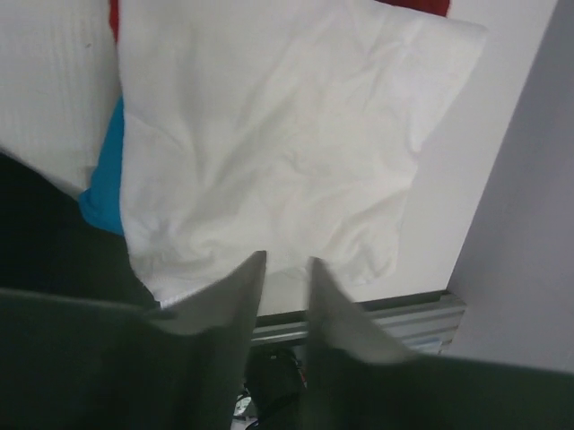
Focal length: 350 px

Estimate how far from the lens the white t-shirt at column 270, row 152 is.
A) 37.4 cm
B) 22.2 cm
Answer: B) 22.2 cm
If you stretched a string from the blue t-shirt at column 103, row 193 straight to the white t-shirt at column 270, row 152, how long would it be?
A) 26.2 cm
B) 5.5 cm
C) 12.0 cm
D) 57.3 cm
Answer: C) 12.0 cm
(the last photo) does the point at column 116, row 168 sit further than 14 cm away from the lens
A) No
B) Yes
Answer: B) Yes
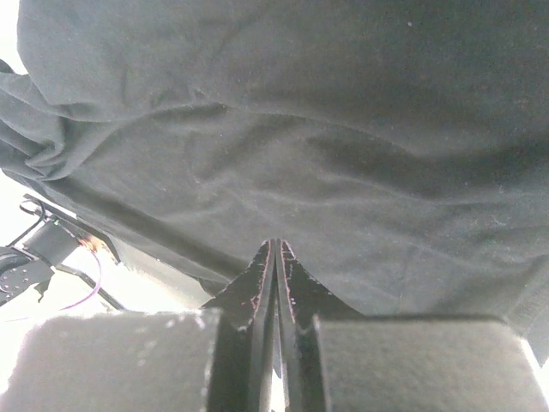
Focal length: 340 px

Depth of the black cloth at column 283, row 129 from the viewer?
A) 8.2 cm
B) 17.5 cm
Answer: B) 17.5 cm
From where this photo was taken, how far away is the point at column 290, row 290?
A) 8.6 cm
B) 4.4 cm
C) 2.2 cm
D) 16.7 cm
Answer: A) 8.6 cm
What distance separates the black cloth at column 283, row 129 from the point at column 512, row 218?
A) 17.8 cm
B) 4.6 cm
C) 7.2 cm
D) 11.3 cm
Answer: D) 11.3 cm
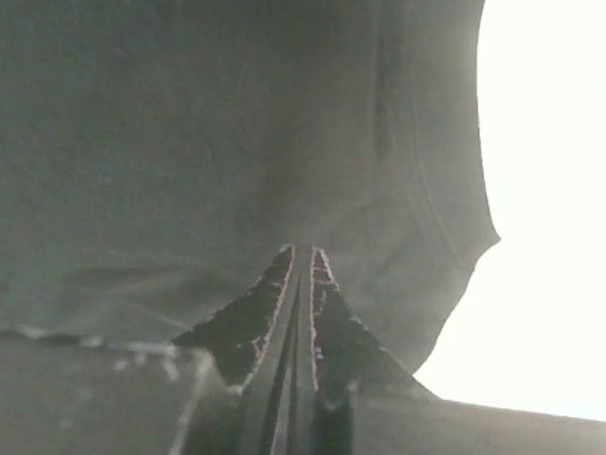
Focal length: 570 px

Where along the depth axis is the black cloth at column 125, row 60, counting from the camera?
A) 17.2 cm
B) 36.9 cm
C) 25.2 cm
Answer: A) 17.2 cm
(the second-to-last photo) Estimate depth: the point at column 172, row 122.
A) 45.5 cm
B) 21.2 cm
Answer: B) 21.2 cm
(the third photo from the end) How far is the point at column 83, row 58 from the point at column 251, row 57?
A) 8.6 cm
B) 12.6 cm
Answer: B) 12.6 cm
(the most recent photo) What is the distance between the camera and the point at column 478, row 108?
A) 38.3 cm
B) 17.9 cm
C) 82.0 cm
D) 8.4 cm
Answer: B) 17.9 cm
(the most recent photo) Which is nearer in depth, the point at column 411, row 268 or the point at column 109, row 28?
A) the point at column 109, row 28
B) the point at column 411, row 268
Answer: A) the point at column 109, row 28
